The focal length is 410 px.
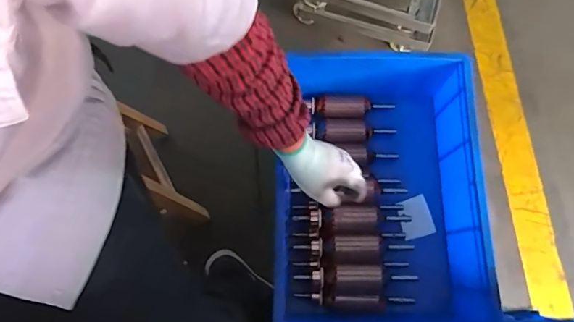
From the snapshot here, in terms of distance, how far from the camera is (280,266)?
26.78 inches

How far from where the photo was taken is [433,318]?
0.736 meters

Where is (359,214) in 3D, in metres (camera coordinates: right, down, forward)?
(0.136, 0.098, 0.757)

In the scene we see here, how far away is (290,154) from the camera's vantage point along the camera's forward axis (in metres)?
0.565

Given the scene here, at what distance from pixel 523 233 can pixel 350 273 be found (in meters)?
0.630

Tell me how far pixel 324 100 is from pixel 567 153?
836 mm

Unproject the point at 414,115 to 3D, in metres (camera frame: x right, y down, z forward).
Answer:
(0.273, -0.098, 0.864)

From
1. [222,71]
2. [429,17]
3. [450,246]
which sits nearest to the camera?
[222,71]

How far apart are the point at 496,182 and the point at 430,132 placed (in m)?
0.414

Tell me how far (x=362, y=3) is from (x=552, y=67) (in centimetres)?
66.8

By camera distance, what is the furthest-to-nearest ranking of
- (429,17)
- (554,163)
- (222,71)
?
(554,163)
(429,17)
(222,71)

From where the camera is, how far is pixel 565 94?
1.206 meters

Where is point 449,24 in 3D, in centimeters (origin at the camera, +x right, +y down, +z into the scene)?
(51.6, -43.1, 126.3)

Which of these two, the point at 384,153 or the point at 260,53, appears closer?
the point at 260,53

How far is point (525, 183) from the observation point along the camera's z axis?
1.115m

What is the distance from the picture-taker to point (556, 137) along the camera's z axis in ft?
3.939

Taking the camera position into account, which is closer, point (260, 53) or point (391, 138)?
point (260, 53)

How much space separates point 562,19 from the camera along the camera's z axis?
1183 millimetres

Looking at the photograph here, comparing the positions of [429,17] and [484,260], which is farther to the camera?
[429,17]

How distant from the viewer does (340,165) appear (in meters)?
0.599

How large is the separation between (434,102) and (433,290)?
0.376 metres

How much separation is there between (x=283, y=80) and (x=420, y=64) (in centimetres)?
36.3

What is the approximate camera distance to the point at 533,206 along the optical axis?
109.9 centimetres
